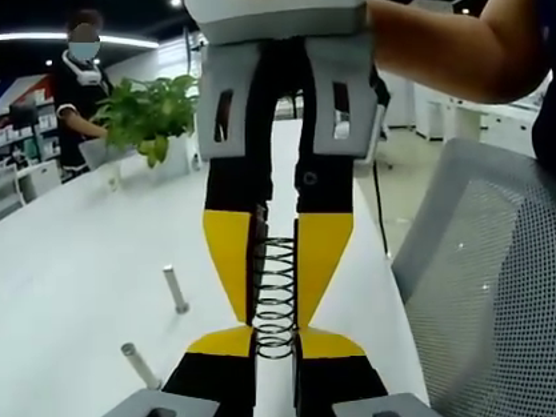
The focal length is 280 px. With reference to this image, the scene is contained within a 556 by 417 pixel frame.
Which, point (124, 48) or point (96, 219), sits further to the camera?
point (124, 48)

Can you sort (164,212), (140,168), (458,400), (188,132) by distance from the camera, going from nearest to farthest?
1. (458,400)
2. (164,212)
3. (188,132)
4. (140,168)

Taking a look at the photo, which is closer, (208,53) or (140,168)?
(208,53)

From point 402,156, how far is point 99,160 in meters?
3.611

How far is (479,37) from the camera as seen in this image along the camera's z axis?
183 millimetres

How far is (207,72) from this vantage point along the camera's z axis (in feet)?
0.390

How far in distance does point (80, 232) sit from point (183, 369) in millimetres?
598

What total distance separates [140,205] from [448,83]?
65.1 centimetres

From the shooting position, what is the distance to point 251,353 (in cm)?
8.6

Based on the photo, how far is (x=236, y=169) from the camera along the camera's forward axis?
11.1cm

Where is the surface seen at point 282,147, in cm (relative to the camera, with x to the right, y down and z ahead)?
(1.5, -23.0, 104.2)

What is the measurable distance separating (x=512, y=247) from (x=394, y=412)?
0.210m

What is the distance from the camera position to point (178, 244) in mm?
429

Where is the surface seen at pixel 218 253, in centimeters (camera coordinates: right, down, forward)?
(-2.3, 1.8, 10.7)

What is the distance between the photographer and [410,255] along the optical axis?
0.302 m

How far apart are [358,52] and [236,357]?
129mm

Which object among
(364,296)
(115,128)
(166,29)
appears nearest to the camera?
(364,296)

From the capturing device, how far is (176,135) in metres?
0.755

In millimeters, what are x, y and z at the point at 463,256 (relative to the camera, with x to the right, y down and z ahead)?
(180, 49, 230)

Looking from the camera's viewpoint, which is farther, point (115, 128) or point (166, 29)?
point (166, 29)

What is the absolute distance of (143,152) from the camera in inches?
28.19

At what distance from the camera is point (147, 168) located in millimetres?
1011

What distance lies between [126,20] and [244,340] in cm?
519.3
